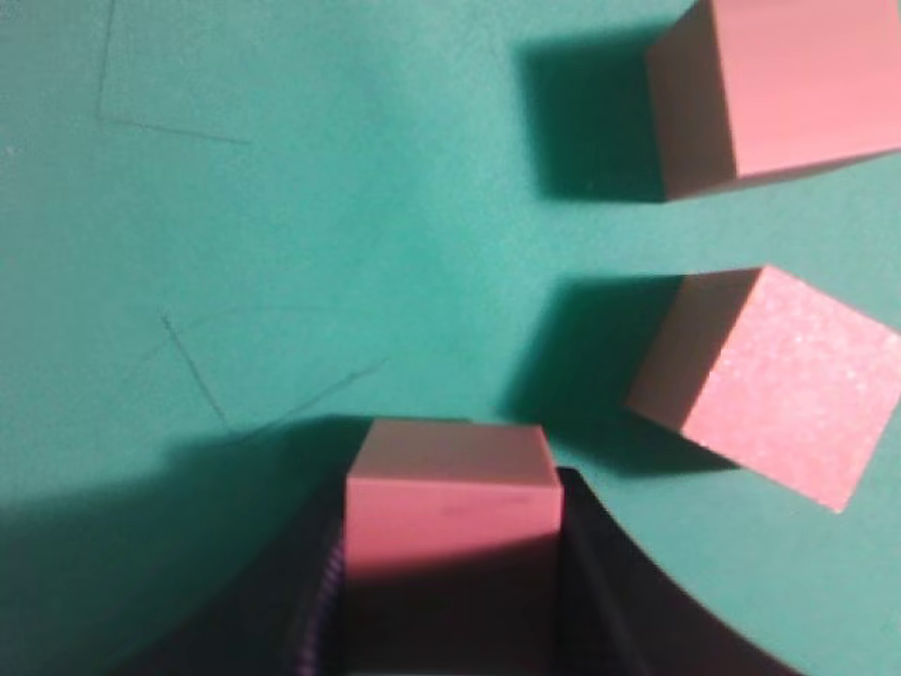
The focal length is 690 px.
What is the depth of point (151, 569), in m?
0.136
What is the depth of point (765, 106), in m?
0.112
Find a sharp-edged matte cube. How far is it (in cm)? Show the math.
Position in the image: (770, 373)
Endpoints: (732, 459), (815, 290)
Size in the image = sqrt((815 - 732)^2 + (459 - 290)^2) = 188 px
Physical size ≈ 3.1 cm
Distance = focal length * physical size / size in the image = 690 * 3.1 / 188 = 11.4 cm
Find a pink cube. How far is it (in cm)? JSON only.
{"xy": [770, 90], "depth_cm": 11.2}
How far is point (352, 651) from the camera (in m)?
0.100
